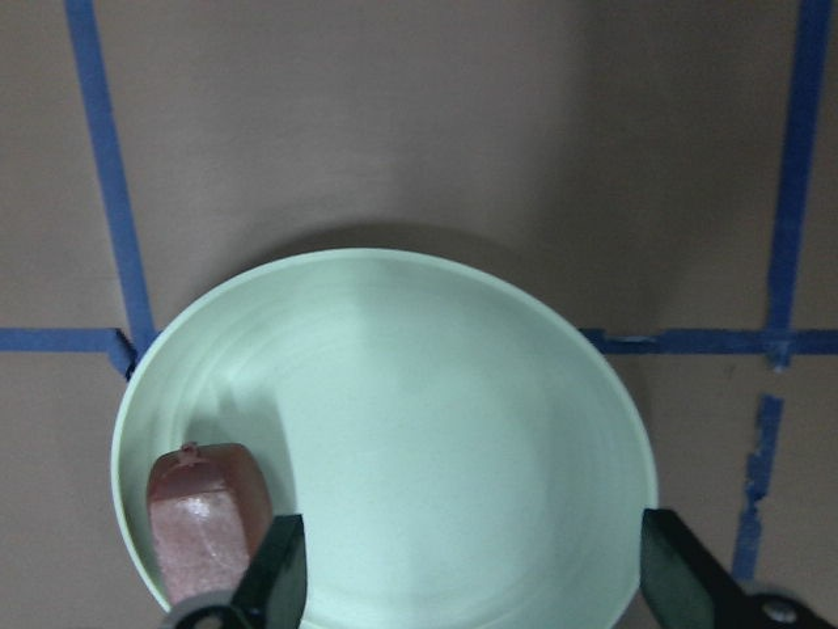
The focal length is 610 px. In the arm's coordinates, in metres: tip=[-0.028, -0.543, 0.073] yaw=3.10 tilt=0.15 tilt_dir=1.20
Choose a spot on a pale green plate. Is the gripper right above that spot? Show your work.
Pale green plate: pixel (455, 446)
Going straight down, the gripper lands at: (465, 415)
Gap right in the picture ≈ -0.004 m
Gap up in the picture ≈ -0.013 m
Picture right, in the arm's axes = (cos(yaw), sin(yaw)) = (cos(3.10), sin(3.10)) = (-0.999, 0.042)
Picture up, in the arm's axes = (-sin(yaw), cos(yaw)) = (-0.042, -0.999)
Move = gap right × picture right + gap up × picture up = -0.004 × (-0.999, 0.042) + (-0.013) × (-0.042, -0.999) = (0.005, 0.013) m
Goal = tip + move = (-0.028, -0.543) + (0.005, 0.013) = (-0.023, -0.530) m
Length of the move = √(0.005² + 0.013²) = 0.014 m
Lined up (within 0.02 m)? 0.014 < 0.02, so yes
